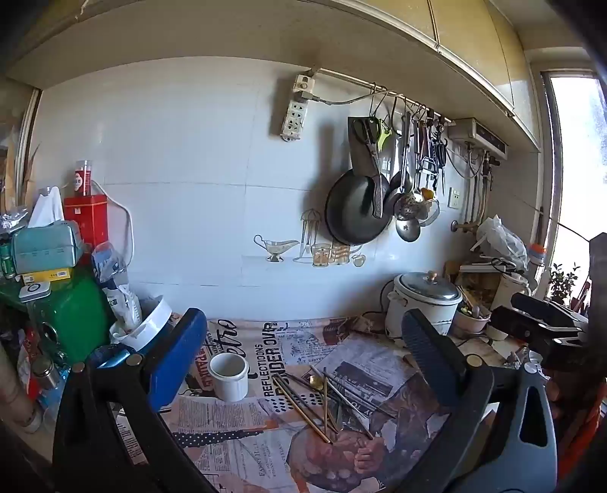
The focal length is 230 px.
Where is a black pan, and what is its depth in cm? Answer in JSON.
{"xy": [351, 221], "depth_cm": 63.5}
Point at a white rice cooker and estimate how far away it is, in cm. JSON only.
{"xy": [426, 291], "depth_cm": 64.0}
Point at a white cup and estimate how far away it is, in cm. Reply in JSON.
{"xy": [228, 368], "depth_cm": 45.9}
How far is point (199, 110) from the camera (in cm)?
50.4
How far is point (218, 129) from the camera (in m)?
0.535
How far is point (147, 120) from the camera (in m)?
0.463
